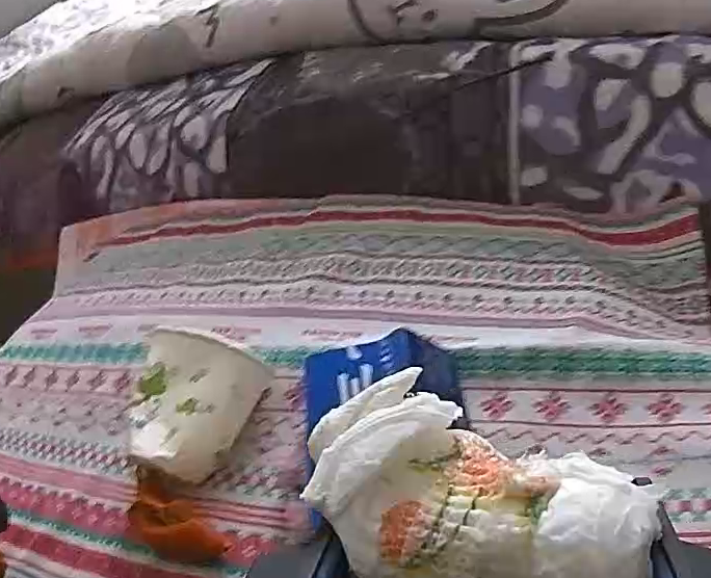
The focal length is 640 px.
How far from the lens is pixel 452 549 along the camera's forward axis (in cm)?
8.4

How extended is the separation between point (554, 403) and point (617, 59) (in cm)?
27.8

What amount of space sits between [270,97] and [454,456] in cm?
52.8

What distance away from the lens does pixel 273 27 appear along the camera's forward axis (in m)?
0.620

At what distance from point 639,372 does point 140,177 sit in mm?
536

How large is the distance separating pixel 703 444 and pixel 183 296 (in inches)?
14.68

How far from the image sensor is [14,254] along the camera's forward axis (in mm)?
814

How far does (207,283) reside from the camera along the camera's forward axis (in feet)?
1.601

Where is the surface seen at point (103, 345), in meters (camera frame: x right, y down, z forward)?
(-0.194, 0.039, 0.462)

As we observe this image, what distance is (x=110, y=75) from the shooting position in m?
0.760

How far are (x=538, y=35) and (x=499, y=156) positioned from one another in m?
0.122

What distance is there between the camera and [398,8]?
0.555 m

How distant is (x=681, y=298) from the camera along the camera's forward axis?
37.1 centimetres

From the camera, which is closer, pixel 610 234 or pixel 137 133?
pixel 610 234

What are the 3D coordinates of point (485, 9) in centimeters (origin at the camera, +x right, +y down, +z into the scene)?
(10.2, -24.4, 51.2)

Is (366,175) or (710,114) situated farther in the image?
(366,175)

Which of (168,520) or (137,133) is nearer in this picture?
(168,520)

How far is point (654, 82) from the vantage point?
0.416 meters

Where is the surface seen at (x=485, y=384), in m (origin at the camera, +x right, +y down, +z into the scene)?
(0.068, 0.050, 0.329)

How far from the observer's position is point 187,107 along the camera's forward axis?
0.633m

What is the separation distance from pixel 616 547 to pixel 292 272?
39.9 cm

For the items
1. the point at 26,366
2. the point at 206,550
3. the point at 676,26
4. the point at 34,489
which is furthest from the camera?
the point at 26,366

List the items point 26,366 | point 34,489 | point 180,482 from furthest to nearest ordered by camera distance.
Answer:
point 26,366 → point 34,489 → point 180,482
